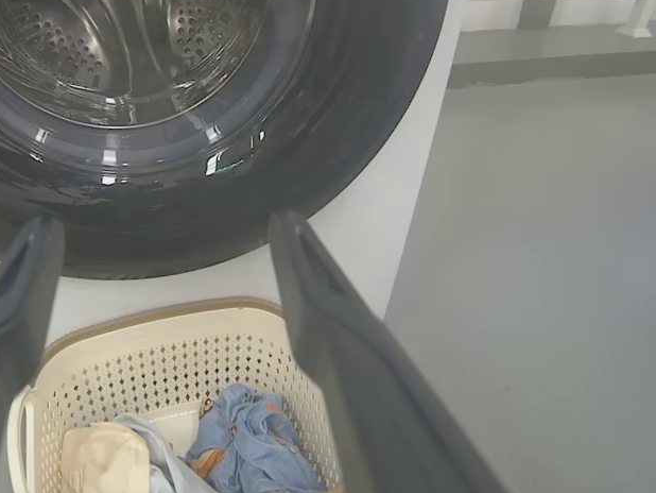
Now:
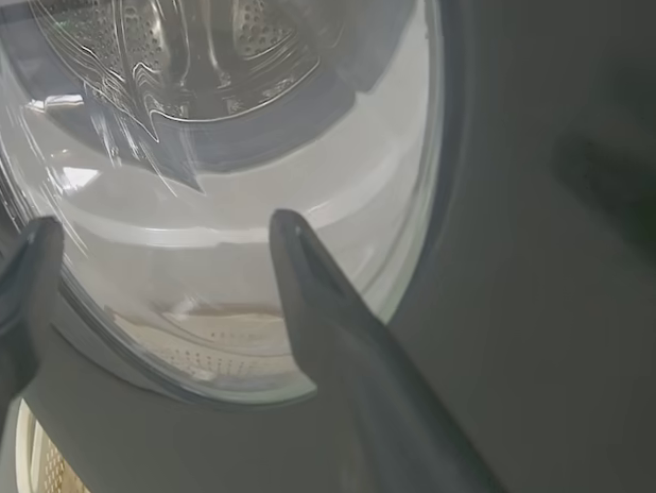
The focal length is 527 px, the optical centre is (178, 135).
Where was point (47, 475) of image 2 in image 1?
[44, 483]
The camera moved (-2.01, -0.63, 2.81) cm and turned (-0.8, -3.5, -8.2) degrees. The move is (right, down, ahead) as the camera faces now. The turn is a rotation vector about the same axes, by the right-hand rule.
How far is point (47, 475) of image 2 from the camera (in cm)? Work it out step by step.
Same point in image 1: (44, 483)
Lens distortion: small
Without the rotation = (44, 483) rotated by (0.8, 3.5, 8.2) degrees = (32, 447)
Shift in y = 447 - 475 = -28 px
Pixels from centre = 447 - 135 = 312 px
Depth = (focal length × move down - pixels from centre × move ahead) / shift = (527 × (-0.63) - 312 × 2.81) / (-28) = (-332.01 - 876.72) / (-28) = -1208.73 / (-28) = 43.2 cm
